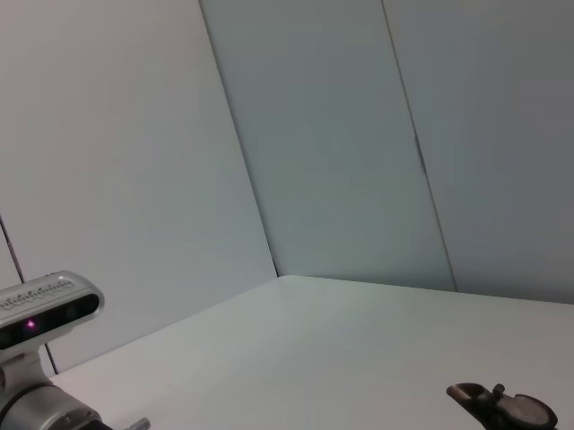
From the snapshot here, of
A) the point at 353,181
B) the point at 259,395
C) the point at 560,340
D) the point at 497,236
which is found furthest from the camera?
the point at 353,181

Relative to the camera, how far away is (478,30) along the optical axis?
0.58m

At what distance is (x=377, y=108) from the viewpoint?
721 mm

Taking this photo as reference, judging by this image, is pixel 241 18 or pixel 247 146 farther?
pixel 247 146

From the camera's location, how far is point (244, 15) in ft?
2.86

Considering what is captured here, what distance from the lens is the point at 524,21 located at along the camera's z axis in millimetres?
534

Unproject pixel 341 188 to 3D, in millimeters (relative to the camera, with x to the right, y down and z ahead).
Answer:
(73, -42, 826)

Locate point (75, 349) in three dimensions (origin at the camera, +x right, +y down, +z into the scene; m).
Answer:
(-0.324, 0.200, 0.818)

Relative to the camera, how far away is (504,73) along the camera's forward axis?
1.868 ft

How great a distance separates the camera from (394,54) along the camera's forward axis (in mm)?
673

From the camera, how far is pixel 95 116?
848 mm

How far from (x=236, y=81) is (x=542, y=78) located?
0.54 meters

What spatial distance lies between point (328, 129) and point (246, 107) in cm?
20.6

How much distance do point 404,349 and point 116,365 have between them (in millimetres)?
424

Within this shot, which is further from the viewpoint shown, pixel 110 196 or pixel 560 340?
pixel 110 196

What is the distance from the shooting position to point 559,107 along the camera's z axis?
0.54 metres

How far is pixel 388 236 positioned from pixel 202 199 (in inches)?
13.53

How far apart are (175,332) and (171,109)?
37.0 cm

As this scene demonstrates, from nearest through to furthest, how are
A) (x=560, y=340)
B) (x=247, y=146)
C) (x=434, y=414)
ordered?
1. (x=434, y=414)
2. (x=560, y=340)
3. (x=247, y=146)

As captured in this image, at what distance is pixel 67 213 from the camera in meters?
0.82

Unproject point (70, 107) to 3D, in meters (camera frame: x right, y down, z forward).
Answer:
(-0.336, -0.165, 0.828)

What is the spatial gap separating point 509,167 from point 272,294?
0.46 meters

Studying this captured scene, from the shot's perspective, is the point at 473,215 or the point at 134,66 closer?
the point at 473,215
